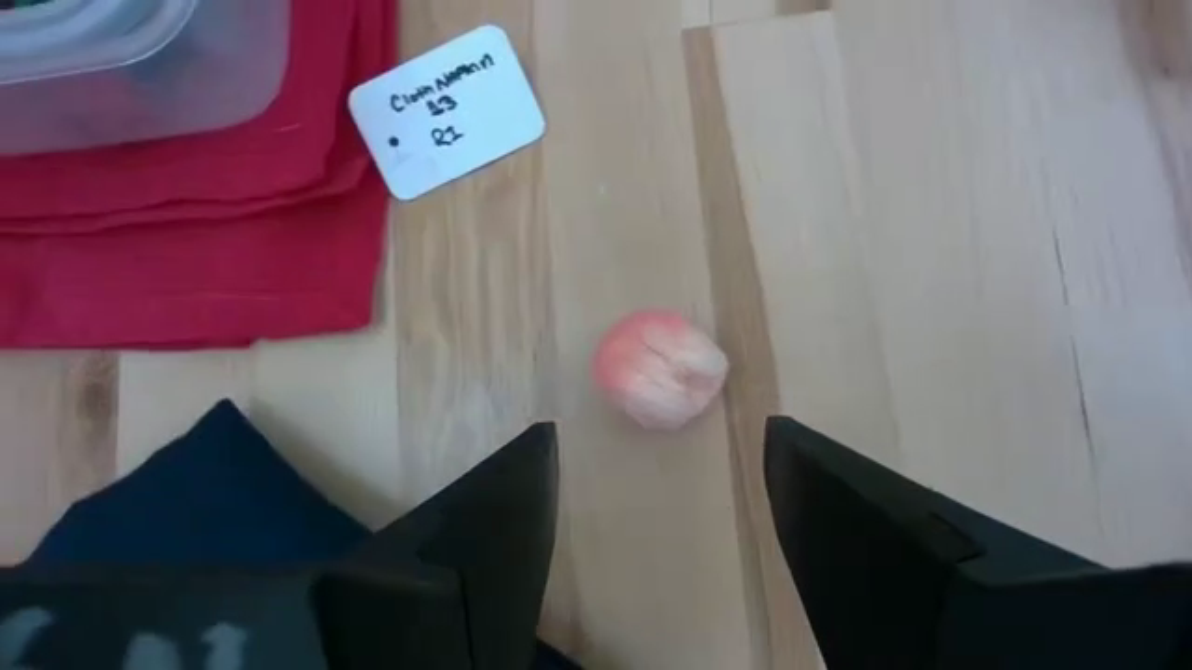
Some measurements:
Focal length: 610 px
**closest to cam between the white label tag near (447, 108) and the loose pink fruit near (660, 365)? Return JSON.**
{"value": "loose pink fruit"}

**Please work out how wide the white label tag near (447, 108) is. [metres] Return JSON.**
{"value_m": 0.051}

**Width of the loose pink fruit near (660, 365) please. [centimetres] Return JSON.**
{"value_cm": 3.1}

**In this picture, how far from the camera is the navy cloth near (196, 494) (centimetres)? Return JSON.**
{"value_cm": 15.8}

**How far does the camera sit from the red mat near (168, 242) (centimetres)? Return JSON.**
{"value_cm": 18.0}

